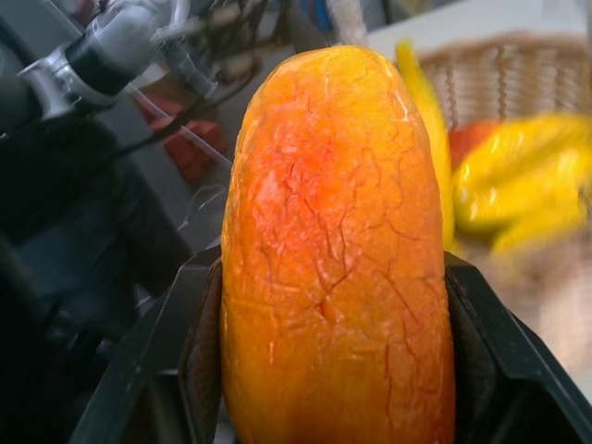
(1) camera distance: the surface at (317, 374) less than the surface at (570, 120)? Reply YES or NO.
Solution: YES
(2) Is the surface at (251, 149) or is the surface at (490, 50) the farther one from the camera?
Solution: surface at (490, 50)
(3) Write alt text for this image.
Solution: Close-up of an orange, crinkled fruit-like object held in a black gripper near a wicker basket.
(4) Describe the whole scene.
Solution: An orange, oblong object with a cracked-looking, shiny surface fills the middle of the view, held between black gripper fingers. Behind it on the right is a blurred wicker basket holding yellow and reddish items. The left side is dark and out of focus, with what looks like robotic equipment, cables and a red object.
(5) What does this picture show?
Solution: A black gripper holds an orange, wrinkled, oblong fruit-like object up close, with a wicker basket of yellow items blurred behind it.
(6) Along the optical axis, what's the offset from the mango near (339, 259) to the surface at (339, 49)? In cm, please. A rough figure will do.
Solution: 2
